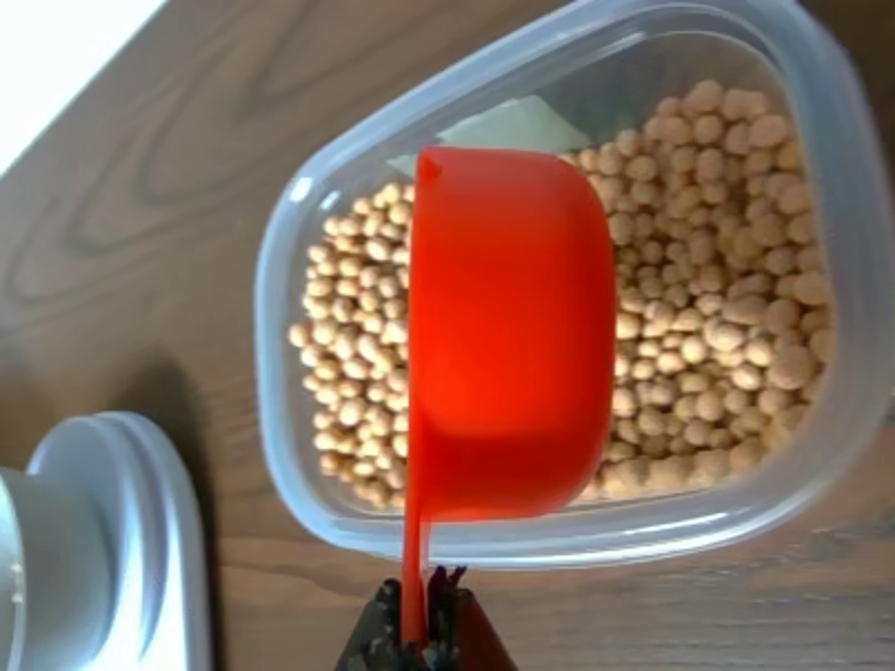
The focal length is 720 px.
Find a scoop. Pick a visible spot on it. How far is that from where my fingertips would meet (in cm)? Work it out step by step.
Where the fingertips would meet: at (400, 661), depth ~ 9.5 cm
Scoop: at (514, 265), depth ~ 9.8 cm
Forward = object depth - fingertip depth = 9.8 - 9.5 = 0.3 cm
Right of the fingertips ~ 1.5 cm
Down from the fingertips ~ -5.3 cm
Total distance = sqrt(forward**2 + right**2 + down**2) = sqrt(0.3**2 + 1.5**2 + (-5.3)**2) = 5.5 cm
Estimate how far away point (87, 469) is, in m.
0.36
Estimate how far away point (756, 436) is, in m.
0.15
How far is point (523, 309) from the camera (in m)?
0.10
